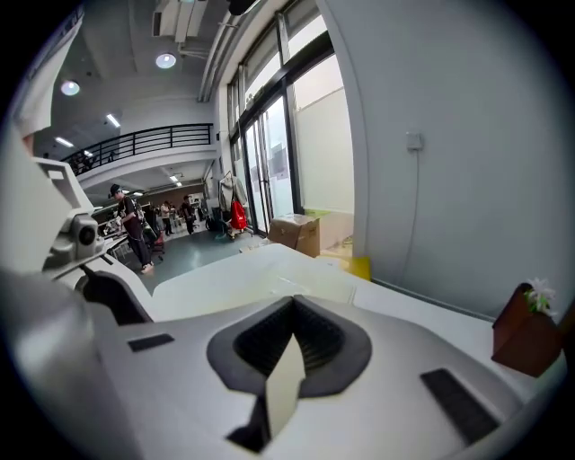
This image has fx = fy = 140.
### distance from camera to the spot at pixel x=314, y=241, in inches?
Its depth is about 52.5 inches.

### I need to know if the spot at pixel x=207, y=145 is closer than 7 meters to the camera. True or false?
true

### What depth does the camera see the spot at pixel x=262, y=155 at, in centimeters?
Maybe 218.5 centimeters.

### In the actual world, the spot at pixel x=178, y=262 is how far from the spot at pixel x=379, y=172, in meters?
Roughly 3.395 meters in a straight line.

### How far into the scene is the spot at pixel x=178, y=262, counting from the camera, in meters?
Close to 2.254 meters.

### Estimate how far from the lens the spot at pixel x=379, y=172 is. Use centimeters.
About 68.2 centimeters.

